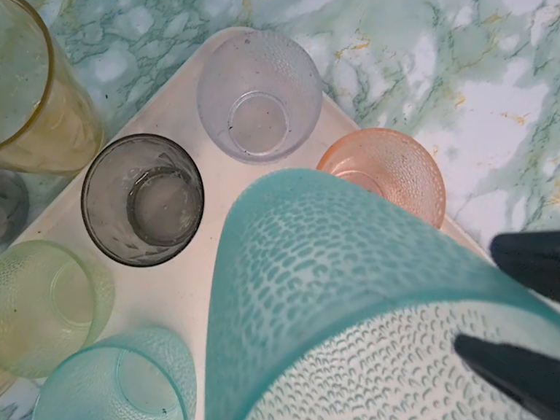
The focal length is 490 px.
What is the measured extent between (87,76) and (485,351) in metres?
0.34

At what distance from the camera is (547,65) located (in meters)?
0.38

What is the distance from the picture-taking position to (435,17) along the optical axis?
376 millimetres

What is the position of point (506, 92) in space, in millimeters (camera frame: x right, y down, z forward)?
(159, -81, 376)

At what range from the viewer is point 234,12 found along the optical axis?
368 millimetres

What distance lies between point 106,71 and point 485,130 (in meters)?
0.28

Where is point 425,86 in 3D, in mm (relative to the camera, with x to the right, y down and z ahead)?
(103, -86, 373)

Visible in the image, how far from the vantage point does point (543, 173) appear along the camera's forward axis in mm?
374

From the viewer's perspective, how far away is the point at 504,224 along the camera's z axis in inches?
14.57

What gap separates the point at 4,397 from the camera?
34.4 centimetres

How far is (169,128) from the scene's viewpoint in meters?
0.36

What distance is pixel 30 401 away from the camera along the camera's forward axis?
1.136 ft

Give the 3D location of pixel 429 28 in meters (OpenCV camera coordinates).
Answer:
(0.107, -0.127, 0.376)

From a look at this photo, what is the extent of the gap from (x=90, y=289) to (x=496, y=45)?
32.3 centimetres

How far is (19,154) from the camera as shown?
0.764 ft

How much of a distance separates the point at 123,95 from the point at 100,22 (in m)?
0.06

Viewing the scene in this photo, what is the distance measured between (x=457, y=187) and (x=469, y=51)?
9.4 cm
